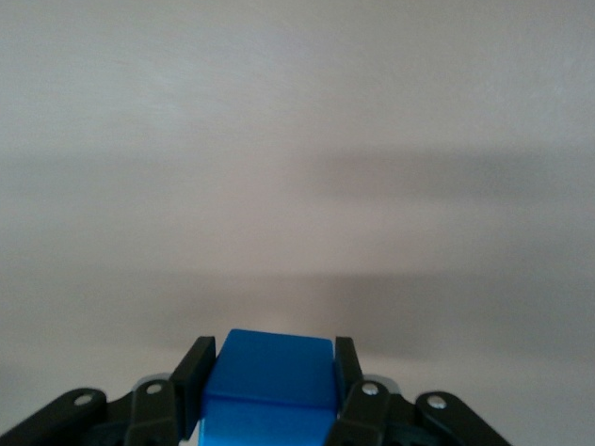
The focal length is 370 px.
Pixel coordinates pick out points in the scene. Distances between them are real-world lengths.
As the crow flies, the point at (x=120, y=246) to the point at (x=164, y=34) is 14.4 centimeters.
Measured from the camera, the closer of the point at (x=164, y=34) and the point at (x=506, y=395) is the point at (x=164, y=34).
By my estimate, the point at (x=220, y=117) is 23.0 centimeters from the camera.
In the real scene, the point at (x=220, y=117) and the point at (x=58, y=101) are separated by 10.8 centimeters, point to point.
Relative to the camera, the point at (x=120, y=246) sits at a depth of 26.0 centimeters.
